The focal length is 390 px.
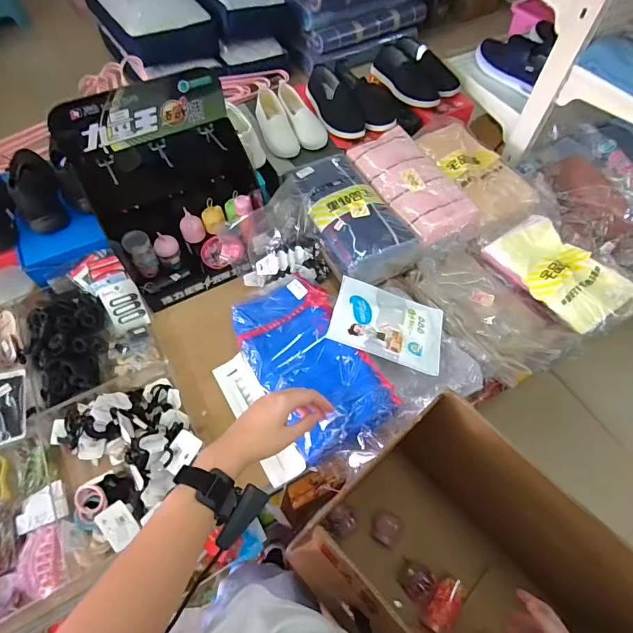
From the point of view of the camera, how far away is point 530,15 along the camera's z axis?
5.860ft

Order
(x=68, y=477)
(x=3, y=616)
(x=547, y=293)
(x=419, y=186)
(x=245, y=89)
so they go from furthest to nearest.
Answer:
(x=245, y=89), (x=419, y=186), (x=547, y=293), (x=68, y=477), (x=3, y=616)

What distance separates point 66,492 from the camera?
27.73 inches

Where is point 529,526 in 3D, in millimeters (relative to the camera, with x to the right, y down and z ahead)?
(425, 420, 785)

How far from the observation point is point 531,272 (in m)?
0.882

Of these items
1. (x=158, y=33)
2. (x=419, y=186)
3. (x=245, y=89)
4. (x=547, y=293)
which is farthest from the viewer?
(x=158, y=33)

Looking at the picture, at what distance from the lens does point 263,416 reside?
472mm

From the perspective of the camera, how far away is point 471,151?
1066mm

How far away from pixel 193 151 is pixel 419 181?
1.749 feet

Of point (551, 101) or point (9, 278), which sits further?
point (551, 101)

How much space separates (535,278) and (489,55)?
2.593 feet

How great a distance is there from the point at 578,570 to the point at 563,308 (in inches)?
19.47

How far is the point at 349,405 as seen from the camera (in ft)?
2.220

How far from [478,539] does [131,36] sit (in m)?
2.879

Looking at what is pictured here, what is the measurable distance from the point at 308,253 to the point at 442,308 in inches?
13.08

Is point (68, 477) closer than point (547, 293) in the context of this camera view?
Yes

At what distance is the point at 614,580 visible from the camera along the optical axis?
642 millimetres

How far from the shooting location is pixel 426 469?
979mm

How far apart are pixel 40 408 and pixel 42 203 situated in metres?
0.442

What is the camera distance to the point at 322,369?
0.746 meters

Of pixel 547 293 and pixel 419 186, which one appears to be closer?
pixel 547 293

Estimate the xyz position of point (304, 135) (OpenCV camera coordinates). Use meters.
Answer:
(-0.033, -0.484, 1.051)

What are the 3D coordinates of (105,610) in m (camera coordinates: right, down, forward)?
(-0.184, 0.256, 0.341)
